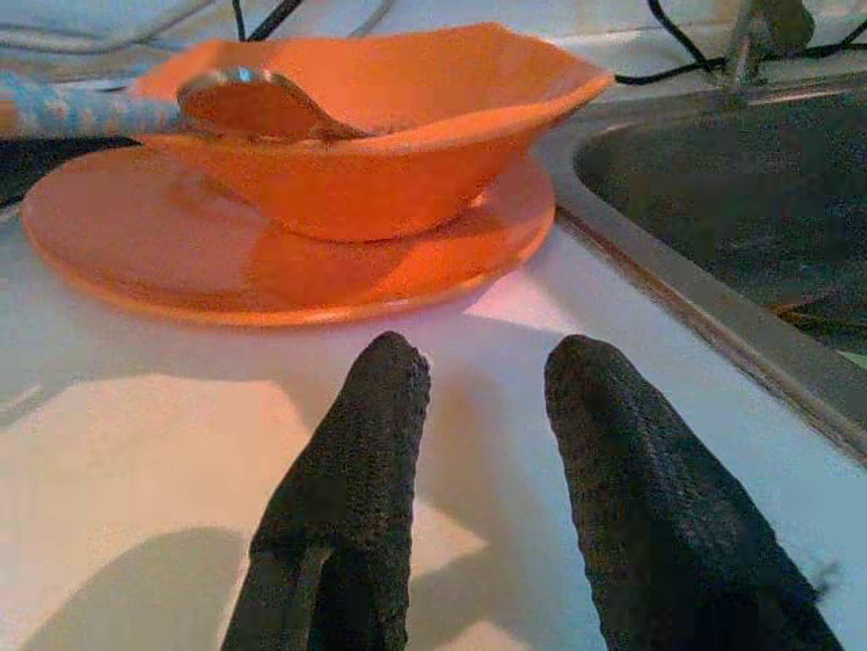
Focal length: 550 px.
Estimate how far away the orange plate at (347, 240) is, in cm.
19.1
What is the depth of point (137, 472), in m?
0.13
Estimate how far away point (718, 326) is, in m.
0.17
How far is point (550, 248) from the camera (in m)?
0.22
